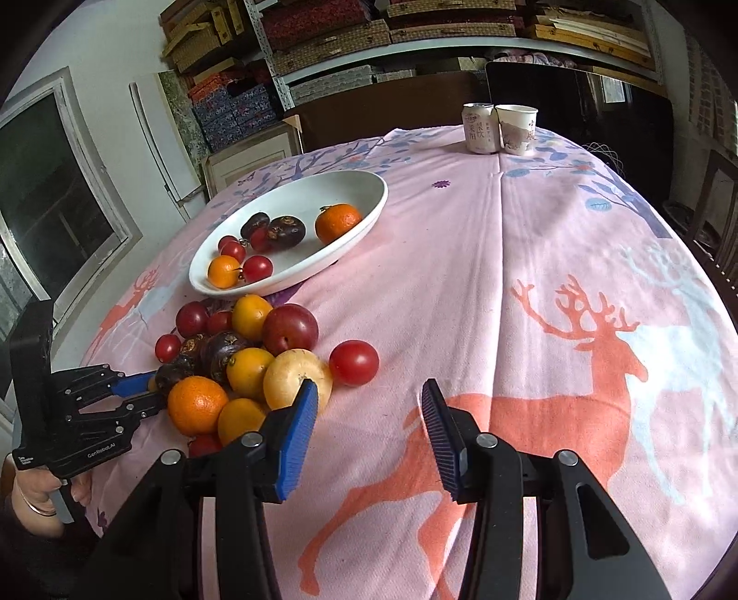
Input: Hey, which is nearer the camera, the orange fruit at x=196, y=403 or the paper cup at x=516, y=119?
A. the paper cup
B. the orange fruit
Output: B
Input: Hey, which is nearer the camera, the red tomato at x=354, y=359 or the pink cloth?
A. the pink cloth
B. the red tomato
Output: B
Input: How wide does the red tomato at x=354, y=359 measure?
A. 6.0 centimeters
B. 25.2 centimeters
C. 3.0 centimeters
D. 12.3 centimeters
Output: C
